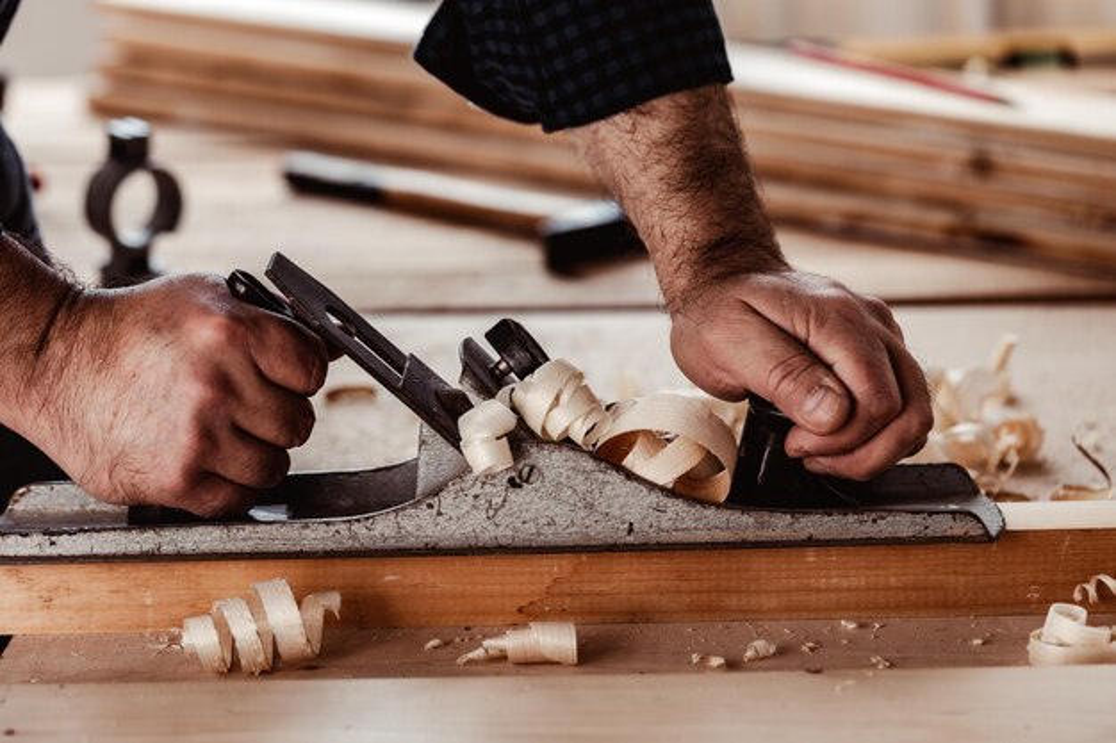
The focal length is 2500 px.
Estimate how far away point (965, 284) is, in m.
1.68
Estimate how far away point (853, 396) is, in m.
1.08
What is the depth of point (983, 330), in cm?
156.5
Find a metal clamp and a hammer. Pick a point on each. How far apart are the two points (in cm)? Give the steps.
Metal clamp: at (106, 195), depth ~ 161.1 cm
Hammer: at (476, 205), depth ~ 187.1 cm
Offset in the image plane ~ 23.1 cm
Depth offset = 187.1 - 161.1 = 26.0 cm
Straight-line distance = sqrt(offset in the image plane**2 + depth offset**2) = sqrt(23.1**2 + 26.0**2) = 34.8 cm
